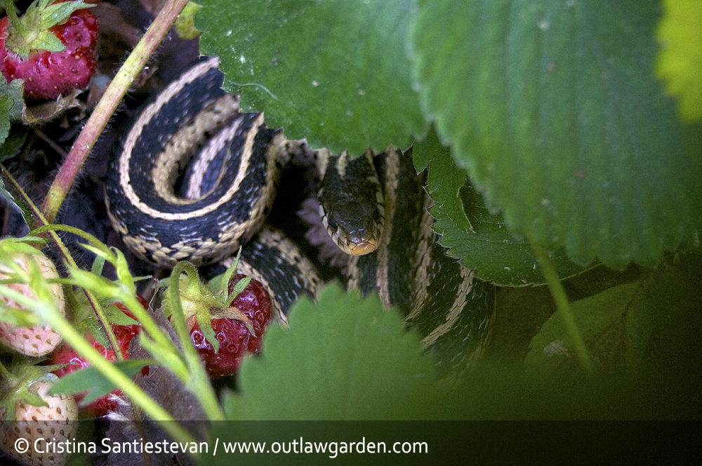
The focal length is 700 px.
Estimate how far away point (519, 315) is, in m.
0.264
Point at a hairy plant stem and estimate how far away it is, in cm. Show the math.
Pixel: (563, 307)
Opposite edges: (532, 241), (591, 374)
Apparent span = sqrt((591 - 532)^2 + (374 - 241)^2) = 145 px
Real span ≈ 3.7 cm
Depth = focal length * real span / apparent span = 700 * 3.7 / 145 = 17.9 cm
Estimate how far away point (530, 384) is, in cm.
13.7
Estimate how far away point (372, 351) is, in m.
0.139
